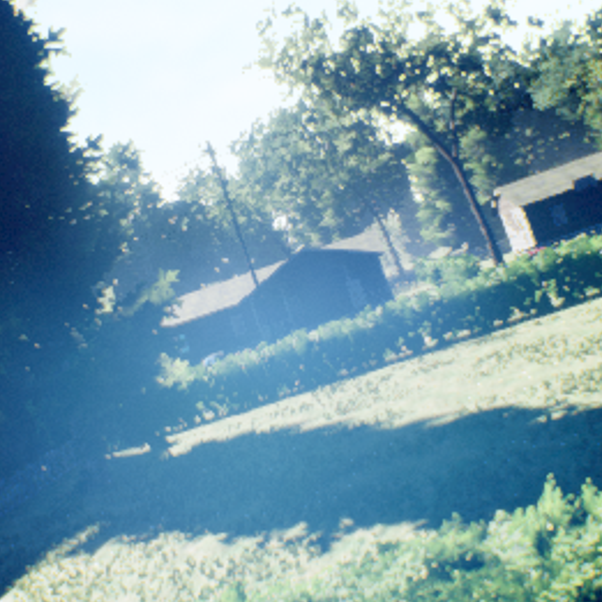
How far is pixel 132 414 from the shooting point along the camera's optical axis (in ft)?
78.5

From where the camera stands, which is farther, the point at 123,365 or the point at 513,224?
the point at 513,224

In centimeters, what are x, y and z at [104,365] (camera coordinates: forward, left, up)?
(2212, 597, -189)

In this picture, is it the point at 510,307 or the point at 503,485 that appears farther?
the point at 510,307

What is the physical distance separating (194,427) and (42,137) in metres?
13.1

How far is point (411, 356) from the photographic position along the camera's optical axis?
29.3m

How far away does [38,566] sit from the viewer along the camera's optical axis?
52.7 ft

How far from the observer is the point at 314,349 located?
101 feet

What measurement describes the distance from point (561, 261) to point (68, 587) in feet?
72.3

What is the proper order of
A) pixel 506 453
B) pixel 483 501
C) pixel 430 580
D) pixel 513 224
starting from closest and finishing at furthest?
1. pixel 430 580
2. pixel 483 501
3. pixel 506 453
4. pixel 513 224

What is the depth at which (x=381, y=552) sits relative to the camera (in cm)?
576

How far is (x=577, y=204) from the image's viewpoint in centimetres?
6139

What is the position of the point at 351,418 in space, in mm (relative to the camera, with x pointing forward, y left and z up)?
(20976, -1328, -3185)

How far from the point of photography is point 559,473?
11537 mm

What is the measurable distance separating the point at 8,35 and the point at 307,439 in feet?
52.4

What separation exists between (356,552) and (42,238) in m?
18.6

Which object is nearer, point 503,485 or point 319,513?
point 503,485

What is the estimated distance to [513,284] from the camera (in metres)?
29.3

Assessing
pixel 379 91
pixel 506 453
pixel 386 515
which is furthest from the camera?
pixel 379 91

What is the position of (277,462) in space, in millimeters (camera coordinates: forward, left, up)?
(18575, 636, -3905)

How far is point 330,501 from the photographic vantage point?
45.2ft

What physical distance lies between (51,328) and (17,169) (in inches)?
214

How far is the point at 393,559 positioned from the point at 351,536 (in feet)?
20.9
